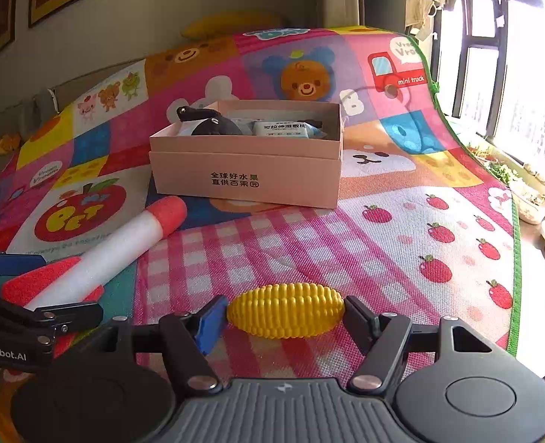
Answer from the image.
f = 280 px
- How far does the camera sit from the surface at (477, 78)?
a. 1.991 metres
b. 2.867 metres
- a
- Is the surface at (298, 53) farther from the camera than the surface at (321, 7), or is it the other way around?
a. the surface at (298, 53)
b. the surface at (321, 7)
- b
- distance from camera to the surface at (180, 84)?
a. 0.292 metres
b. 0.458 metres
- b
- How far from the surface at (180, 84) is the surface at (192, 256)?
a. 0.389 metres
b. 0.248 metres
c. 0.101 metres
d. 0.158 metres
- a
- i need the depth for the surface at (397, 432)
a. 0.026 metres
b. 0.037 metres
c. 0.053 metres
d. 0.077 metres
- b
